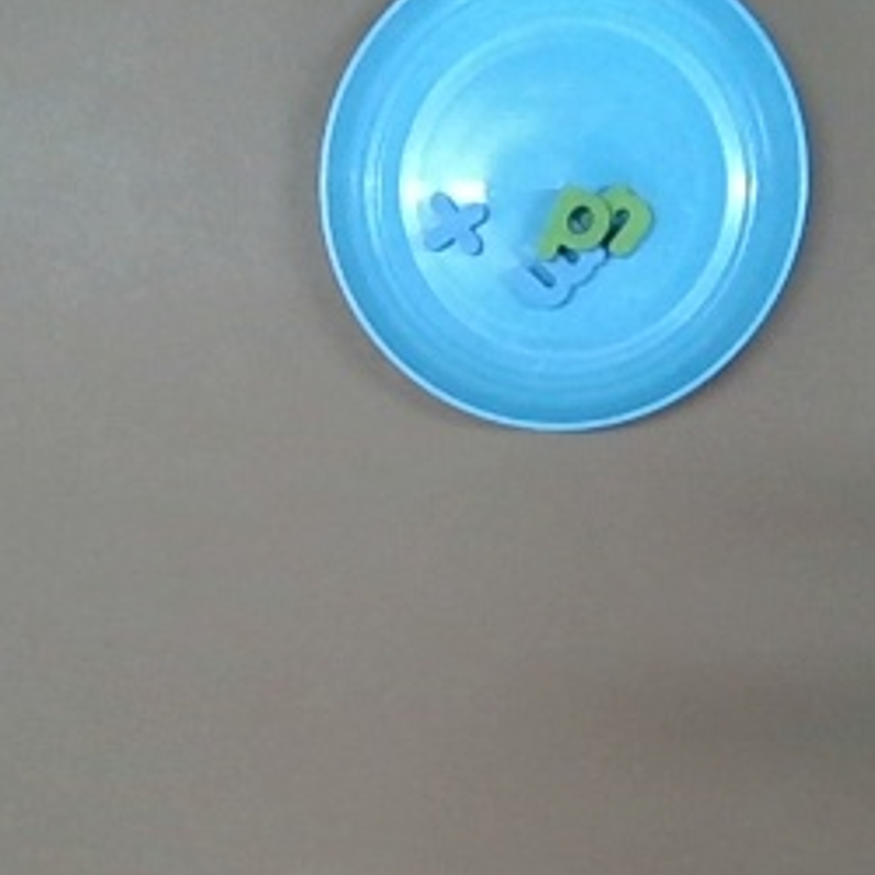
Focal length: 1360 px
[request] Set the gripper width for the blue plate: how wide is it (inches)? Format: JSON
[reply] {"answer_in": 7.8}
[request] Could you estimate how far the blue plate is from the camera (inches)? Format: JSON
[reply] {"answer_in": 22.5}
